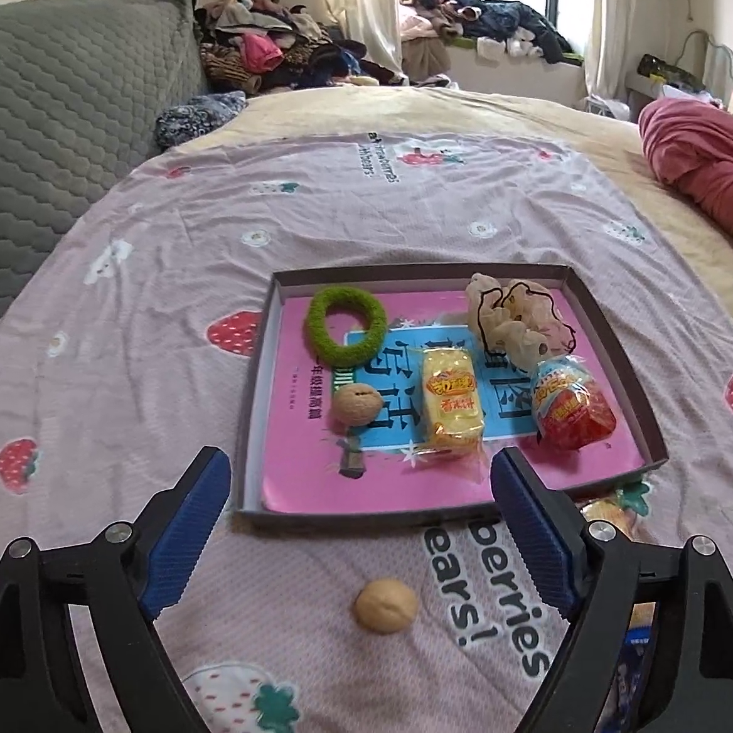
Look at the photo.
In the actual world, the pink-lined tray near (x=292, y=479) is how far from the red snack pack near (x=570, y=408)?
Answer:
approx. 19.5 centimeters
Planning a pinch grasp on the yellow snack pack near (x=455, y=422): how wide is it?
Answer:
approx. 3.9 centimeters
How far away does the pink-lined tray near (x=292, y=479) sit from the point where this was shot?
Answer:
approx. 25.2 centimeters
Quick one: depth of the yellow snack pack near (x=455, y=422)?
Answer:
approx. 25.0 centimeters
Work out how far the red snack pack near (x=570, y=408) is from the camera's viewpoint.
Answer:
approx. 23.0 centimeters
